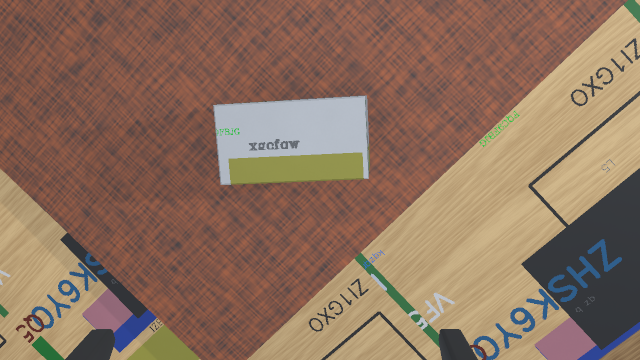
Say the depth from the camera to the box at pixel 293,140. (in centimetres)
26.4 centimetres from the camera.
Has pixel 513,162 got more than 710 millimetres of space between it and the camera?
no
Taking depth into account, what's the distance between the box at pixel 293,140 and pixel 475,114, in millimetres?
Around 117 millimetres.
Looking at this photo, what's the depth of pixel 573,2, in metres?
That's 0.295 metres.
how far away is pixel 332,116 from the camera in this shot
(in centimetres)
The camera is 26.0 centimetres from pixel 332,116.
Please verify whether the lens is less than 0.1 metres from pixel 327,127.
no
